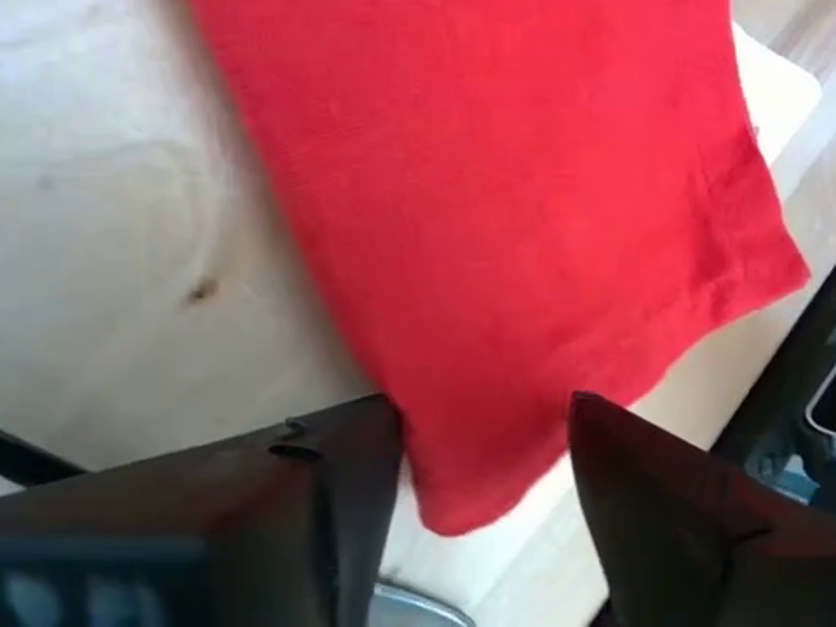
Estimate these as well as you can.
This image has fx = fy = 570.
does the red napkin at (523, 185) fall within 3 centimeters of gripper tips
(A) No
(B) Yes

(A) No

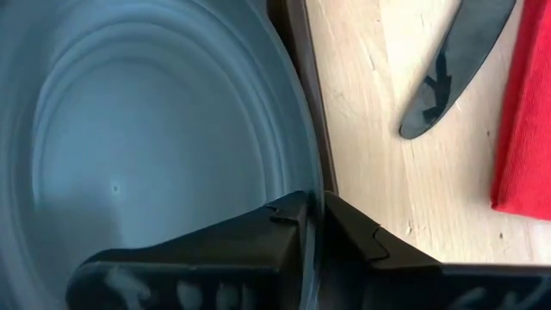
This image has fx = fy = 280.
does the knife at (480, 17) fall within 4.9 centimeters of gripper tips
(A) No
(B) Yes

(A) No

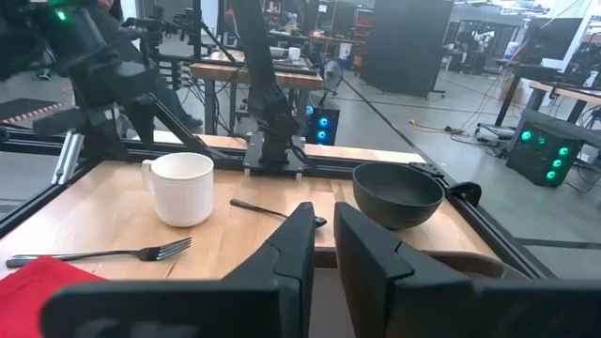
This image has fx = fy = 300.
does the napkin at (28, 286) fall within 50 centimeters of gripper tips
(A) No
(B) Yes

(B) Yes

